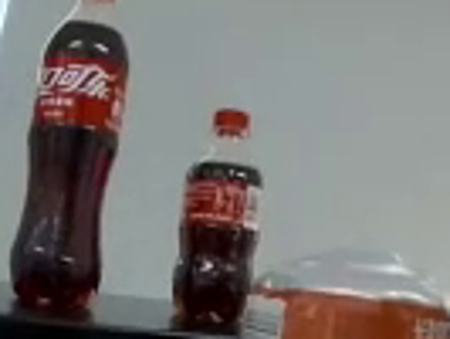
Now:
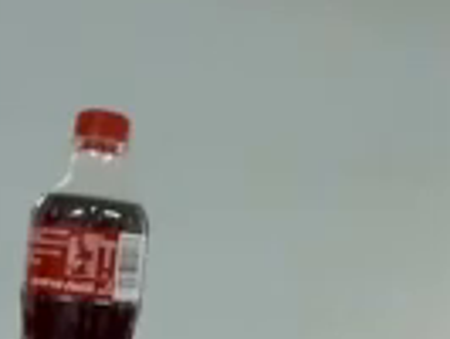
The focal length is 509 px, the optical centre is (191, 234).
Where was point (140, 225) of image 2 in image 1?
[258, 182]
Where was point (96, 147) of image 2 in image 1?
[228, 133]
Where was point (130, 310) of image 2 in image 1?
[253, 235]
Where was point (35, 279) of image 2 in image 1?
[192, 215]
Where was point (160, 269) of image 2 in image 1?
hidden
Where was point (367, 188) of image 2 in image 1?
[429, 188]
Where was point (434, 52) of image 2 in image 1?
out of view
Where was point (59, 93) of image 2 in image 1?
[164, 106]
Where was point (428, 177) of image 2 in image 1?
out of view
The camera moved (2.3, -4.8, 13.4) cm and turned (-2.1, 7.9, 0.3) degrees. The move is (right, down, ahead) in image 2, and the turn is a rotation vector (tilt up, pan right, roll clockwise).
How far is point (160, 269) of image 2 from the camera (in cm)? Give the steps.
Match in image 1: hidden, so can't triangulate
Depth ≈ 75.2 cm
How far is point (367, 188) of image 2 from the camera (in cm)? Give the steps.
Match in image 1: (429, 188)
Lens distortion: too large to triangulate
Depth ≈ 92.9 cm
